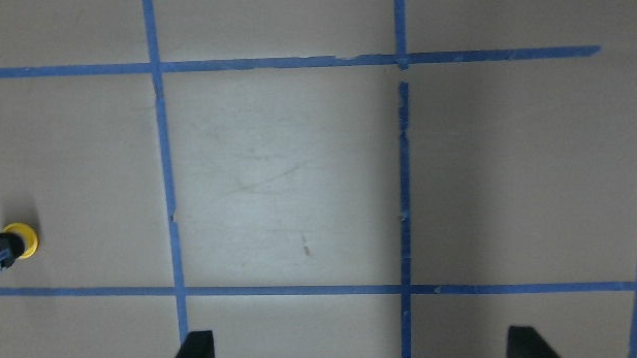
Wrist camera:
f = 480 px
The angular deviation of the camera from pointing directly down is 13°.
